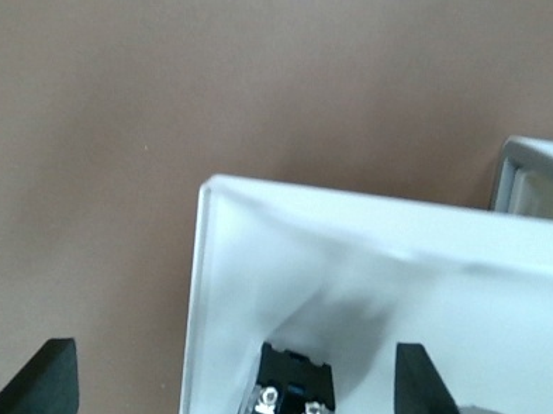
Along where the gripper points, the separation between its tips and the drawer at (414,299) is 1.1 inches.
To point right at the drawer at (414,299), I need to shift 2.3 inches to the right and 0.3 inches up.
